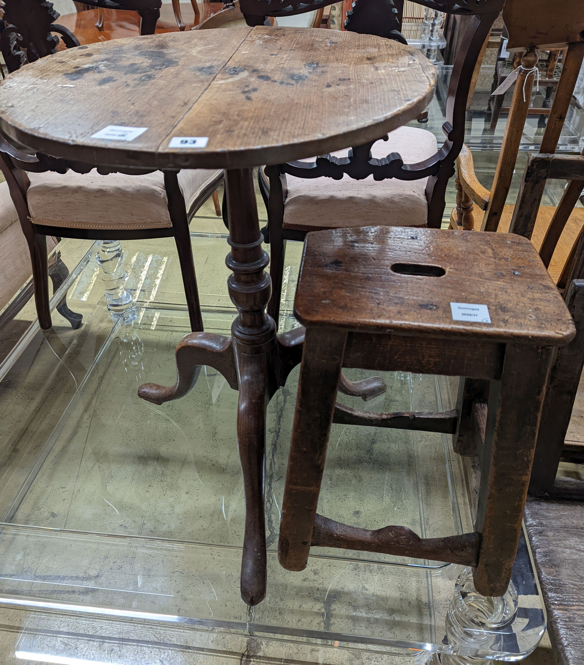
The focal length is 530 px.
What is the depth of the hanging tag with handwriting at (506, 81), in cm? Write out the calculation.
Edges: (520, 66), (493, 95)
Actual size ≈ 9.5 cm
Size in the image = sqrt((520 - 493)^2 + (95 - 66)^2) = 40 px
Depth = focal length * actual size / size in the image = 530 * 9.5 / 40 = 125.9 cm
